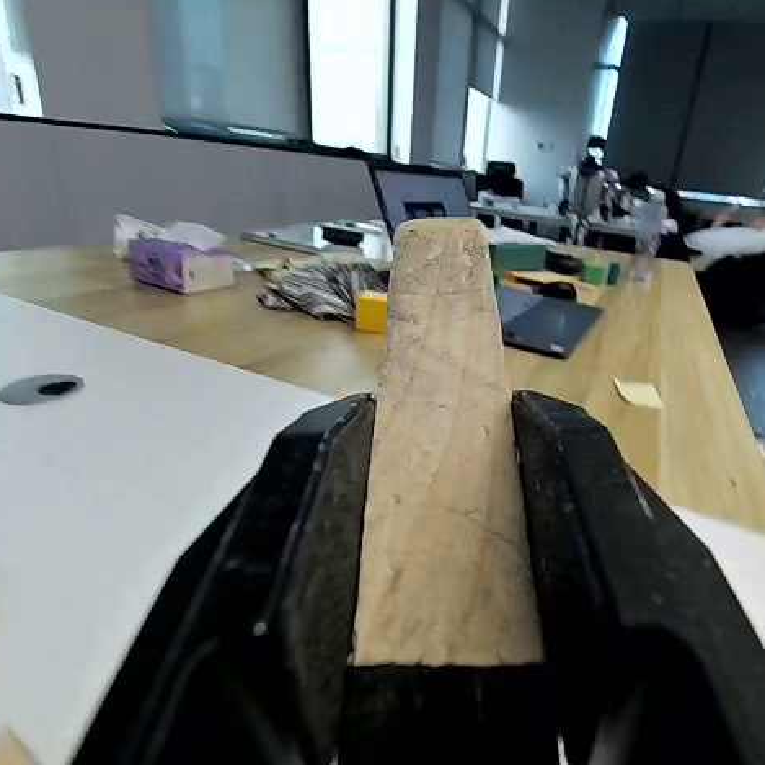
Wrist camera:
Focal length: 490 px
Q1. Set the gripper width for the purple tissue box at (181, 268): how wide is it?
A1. 6.8 centimeters

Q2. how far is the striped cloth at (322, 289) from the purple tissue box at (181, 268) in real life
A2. 20.5 centimeters

